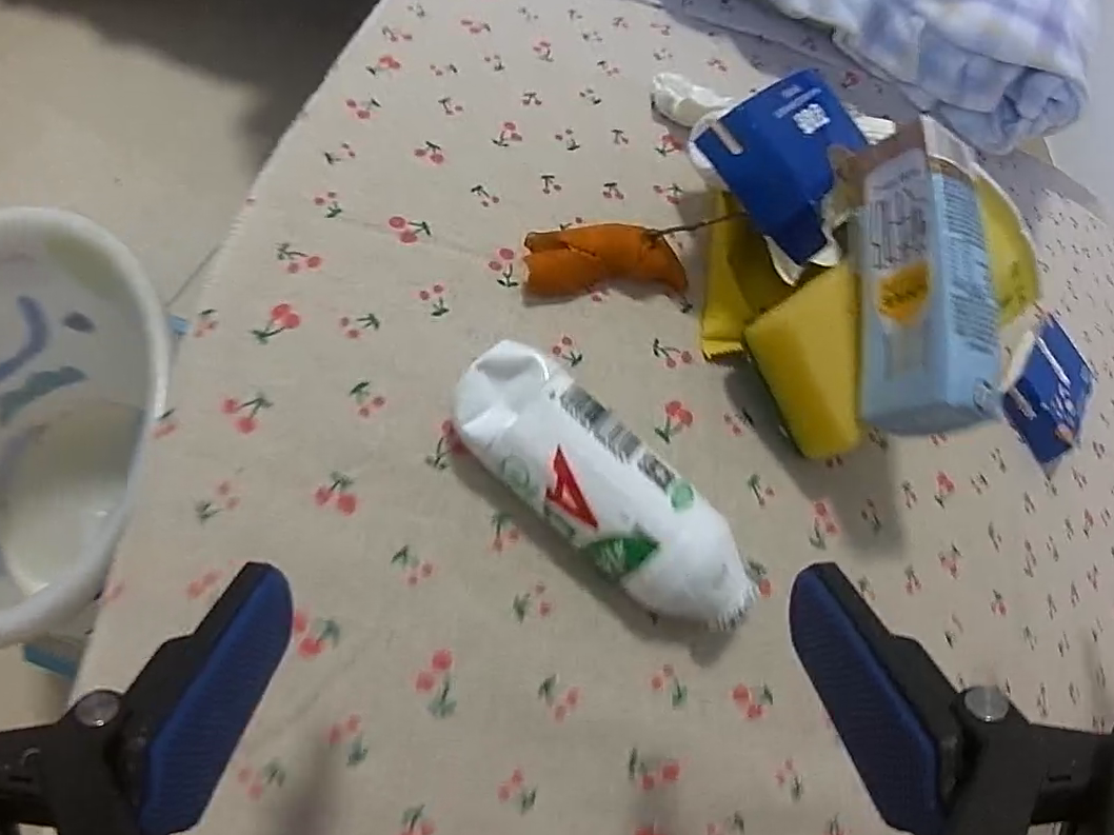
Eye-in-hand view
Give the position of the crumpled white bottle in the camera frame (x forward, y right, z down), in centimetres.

[18.9, 1.8, 2.7]

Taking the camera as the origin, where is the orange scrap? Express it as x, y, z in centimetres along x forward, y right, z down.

[25.2, 2.5, -5.4]

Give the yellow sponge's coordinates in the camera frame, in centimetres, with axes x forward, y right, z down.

[22.3, 9.8, -1.2]

